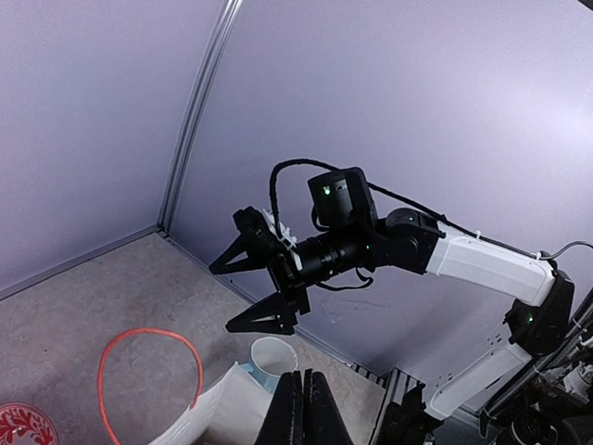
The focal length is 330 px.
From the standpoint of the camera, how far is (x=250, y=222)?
0.337 metres

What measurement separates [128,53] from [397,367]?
914mm

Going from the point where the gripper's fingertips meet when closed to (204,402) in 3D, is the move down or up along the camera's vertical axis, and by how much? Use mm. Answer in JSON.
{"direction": "down", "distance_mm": 108}

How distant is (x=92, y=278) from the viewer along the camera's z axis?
0.597 metres

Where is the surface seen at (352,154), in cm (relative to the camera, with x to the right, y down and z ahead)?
(11.1, -13.9, 64.5)

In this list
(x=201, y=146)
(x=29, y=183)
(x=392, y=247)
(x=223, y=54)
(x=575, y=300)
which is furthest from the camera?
(x=201, y=146)

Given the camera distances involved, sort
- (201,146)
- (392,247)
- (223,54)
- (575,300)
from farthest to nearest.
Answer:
1. (201,146)
2. (223,54)
3. (575,300)
4. (392,247)

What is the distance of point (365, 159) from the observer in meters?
0.638

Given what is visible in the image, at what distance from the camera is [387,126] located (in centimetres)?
60.1

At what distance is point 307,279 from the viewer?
391mm

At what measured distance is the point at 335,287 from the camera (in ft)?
2.411

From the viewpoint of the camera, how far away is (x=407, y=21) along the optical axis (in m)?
0.523

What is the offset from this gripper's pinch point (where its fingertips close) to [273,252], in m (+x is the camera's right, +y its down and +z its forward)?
(-0.028, -0.018, 0.271)

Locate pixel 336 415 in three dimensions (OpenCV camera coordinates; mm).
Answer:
(9, 45, 68)

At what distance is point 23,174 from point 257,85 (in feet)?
1.687

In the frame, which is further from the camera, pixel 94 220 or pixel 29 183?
pixel 94 220

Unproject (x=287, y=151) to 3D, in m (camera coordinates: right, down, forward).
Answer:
(-0.021, -0.155, 0.700)

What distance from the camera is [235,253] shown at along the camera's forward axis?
412mm

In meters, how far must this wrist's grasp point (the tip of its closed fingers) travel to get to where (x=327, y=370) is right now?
0.631

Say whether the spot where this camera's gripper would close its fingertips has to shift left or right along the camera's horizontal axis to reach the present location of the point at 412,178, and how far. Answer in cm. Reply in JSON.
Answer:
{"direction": "right", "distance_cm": 22.4}

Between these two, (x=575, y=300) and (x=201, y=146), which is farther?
(x=201, y=146)

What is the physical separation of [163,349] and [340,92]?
60.3 centimetres

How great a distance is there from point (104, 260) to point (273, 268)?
50.3 centimetres

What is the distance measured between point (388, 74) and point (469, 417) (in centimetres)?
82.0

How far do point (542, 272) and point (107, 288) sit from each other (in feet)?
2.484

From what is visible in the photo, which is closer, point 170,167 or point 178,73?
point 178,73

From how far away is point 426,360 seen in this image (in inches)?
27.63
